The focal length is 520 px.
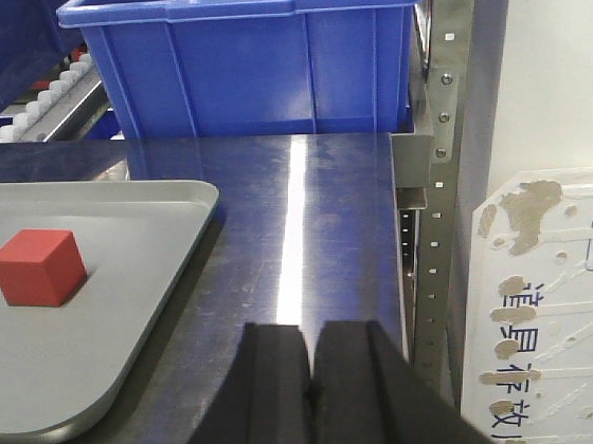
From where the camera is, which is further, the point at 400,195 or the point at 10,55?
the point at 10,55

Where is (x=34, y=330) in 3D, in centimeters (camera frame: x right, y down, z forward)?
(-15.8, 6.6, 32.6)

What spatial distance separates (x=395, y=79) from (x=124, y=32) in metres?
0.27

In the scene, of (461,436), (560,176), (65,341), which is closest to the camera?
(461,436)

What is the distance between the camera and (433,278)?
809 mm

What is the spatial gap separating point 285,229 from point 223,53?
223mm

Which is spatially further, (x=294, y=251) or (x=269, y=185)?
(x=269, y=185)

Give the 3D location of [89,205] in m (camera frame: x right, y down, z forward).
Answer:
(-0.174, -0.014, 0.450)

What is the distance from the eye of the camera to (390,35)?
1.623 feet

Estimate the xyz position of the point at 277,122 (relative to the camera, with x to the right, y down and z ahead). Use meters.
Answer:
(-0.020, -0.109, 0.567)

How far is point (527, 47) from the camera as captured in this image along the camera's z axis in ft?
2.28

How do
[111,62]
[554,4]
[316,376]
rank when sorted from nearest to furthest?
[316,376], [111,62], [554,4]

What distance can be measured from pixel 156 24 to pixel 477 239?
1.847ft

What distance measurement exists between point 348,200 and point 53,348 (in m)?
0.23

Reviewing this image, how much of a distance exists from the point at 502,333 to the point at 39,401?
2.625ft

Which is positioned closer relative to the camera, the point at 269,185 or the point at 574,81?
the point at 269,185

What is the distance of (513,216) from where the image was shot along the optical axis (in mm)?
797

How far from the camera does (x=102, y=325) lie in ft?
1.06

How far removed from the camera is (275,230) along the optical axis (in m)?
0.40

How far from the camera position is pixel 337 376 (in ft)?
0.31

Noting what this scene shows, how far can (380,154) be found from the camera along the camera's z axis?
49.6 cm

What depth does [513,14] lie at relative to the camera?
26.61 inches

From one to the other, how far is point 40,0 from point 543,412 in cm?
114.2
